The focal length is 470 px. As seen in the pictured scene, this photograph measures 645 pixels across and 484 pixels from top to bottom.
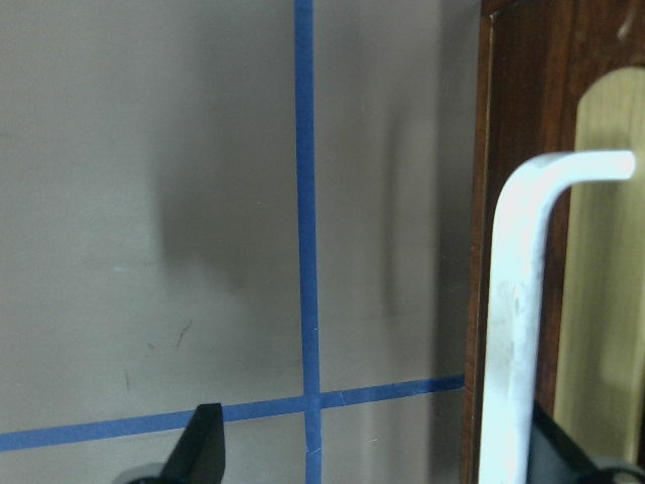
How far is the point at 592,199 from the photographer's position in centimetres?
15.8

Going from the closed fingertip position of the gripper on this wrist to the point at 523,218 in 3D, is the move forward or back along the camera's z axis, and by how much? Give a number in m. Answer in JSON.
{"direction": "back", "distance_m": 0.030}

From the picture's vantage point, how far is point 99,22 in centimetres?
22.0

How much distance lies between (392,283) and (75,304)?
17.3 centimetres

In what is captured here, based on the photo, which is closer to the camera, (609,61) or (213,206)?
(609,61)

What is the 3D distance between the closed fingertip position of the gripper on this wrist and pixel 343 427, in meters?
0.14

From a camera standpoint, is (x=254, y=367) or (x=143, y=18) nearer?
(x=143, y=18)

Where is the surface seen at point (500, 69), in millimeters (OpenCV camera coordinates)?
(95, -94, 252)

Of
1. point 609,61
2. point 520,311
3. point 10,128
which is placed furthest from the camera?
point 10,128

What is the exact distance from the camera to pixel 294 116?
25.0cm

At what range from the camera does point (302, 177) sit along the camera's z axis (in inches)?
10.10

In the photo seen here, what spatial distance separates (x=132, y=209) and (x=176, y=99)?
6.0cm

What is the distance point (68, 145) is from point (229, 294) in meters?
0.11

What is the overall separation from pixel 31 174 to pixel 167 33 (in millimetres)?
95

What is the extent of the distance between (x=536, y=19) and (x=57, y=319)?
0.910ft

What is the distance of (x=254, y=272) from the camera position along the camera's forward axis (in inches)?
10.17

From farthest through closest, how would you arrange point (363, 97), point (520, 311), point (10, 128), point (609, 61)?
point (363, 97)
point (10, 128)
point (609, 61)
point (520, 311)

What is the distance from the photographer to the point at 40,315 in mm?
235

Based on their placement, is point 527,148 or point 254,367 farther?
point 254,367

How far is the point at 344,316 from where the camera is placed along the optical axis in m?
0.28

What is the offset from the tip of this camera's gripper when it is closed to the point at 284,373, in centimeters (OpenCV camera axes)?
(-3.6, 1.8, 11.2)

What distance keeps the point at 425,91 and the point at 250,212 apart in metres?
0.12

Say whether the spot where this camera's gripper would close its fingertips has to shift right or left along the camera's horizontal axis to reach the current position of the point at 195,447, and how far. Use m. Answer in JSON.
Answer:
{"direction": "left", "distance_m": 0.046}

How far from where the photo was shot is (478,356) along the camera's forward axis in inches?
11.36

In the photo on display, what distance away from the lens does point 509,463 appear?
130 mm

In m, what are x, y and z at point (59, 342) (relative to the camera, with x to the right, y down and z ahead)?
(-0.136, 0.050, 0.239)

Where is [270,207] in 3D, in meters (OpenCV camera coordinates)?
(-0.030, -0.020, 0.255)
